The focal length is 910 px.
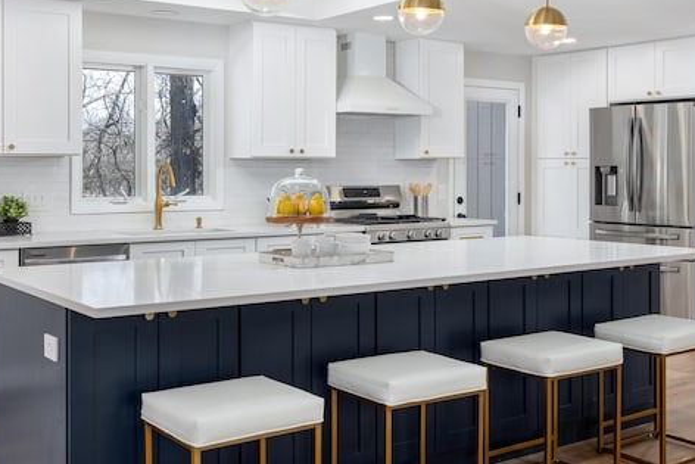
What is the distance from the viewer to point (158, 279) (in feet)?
10.9

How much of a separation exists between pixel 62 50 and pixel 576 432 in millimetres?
3531

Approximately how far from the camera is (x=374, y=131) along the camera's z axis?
7.14 metres

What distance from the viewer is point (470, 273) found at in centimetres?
356

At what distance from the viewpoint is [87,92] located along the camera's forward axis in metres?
5.97

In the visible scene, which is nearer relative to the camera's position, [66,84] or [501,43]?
[66,84]

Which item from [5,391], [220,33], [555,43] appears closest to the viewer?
[5,391]

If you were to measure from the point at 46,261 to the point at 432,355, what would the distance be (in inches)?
101

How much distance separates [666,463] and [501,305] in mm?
1003

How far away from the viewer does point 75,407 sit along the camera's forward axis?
2952 millimetres

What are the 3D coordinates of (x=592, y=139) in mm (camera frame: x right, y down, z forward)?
(1987, -752, 7313)

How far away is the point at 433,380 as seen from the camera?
10.4 ft

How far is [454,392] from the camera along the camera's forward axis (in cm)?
323

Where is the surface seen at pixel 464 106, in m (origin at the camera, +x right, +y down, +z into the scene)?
(0.97, -1.03, 7.46)

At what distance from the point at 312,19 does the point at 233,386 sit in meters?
3.66

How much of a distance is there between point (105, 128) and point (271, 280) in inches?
127

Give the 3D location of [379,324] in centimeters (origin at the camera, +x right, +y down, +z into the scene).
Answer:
(13, 37, 369)

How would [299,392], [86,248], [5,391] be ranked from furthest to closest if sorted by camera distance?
[86,248], [5,391], [299,392]

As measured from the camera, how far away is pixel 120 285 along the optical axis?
315 centimetres

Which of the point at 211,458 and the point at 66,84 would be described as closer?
the point at 211,458

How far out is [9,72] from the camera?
16.8 ft

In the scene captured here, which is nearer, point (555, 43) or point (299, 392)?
point (299, 392)

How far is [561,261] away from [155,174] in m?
3.16
